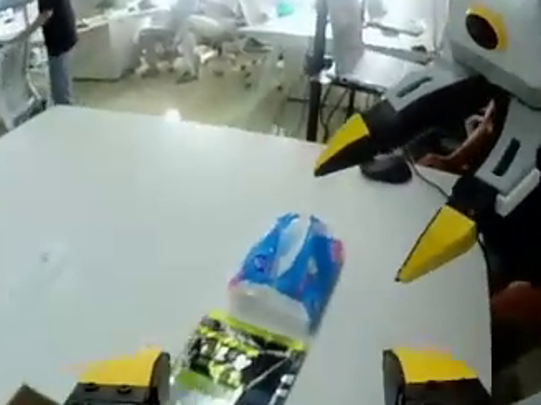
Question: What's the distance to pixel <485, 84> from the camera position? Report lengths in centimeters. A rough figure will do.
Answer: 18 cm

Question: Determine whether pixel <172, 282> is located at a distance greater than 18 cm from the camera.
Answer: yes

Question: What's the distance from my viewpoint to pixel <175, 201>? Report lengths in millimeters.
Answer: 547 mm

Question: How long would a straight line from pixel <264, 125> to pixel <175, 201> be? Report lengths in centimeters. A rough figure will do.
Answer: 216 cm

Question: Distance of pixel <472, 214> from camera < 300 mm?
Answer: yes

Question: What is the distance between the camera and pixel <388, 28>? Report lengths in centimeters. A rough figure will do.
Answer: 153 cm

